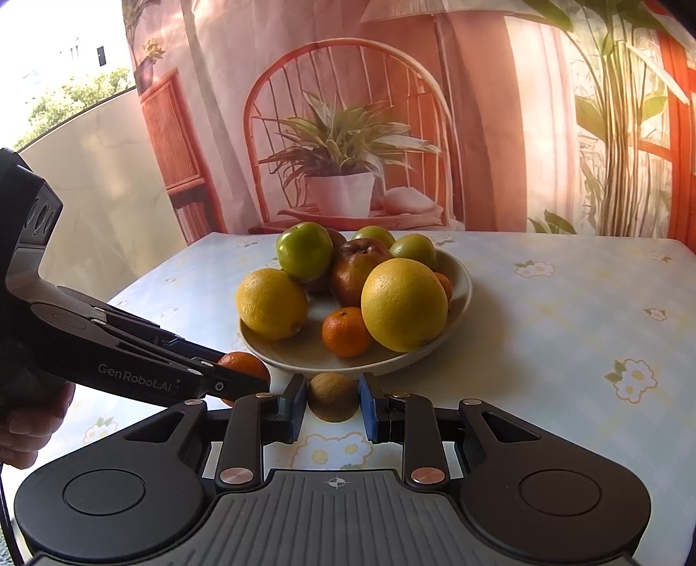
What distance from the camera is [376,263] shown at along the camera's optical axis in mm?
236

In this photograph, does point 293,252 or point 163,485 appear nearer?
point 163,485

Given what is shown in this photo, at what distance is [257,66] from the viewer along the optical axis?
1.552ft

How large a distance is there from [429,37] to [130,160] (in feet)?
3.024

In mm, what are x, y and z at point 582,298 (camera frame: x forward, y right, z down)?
(224, 219, -5)

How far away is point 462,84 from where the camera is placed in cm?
37.3

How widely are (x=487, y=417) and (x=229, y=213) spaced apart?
73.4cm

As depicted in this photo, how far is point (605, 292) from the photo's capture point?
0.721 ft

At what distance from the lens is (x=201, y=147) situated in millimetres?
633

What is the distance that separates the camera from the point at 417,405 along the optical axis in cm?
9.0

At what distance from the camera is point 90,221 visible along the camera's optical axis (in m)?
0.815

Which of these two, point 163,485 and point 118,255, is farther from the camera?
point 118,255

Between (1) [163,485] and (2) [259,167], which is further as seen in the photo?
(2) [259,167]

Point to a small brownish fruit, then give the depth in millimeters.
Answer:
(333, 397), 126 millimeters

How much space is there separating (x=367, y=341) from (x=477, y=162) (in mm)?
389

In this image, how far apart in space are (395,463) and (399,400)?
8.1cm

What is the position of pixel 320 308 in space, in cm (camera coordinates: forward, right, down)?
(29.3, -1.1, 0.4)

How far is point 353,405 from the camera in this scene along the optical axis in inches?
5.05
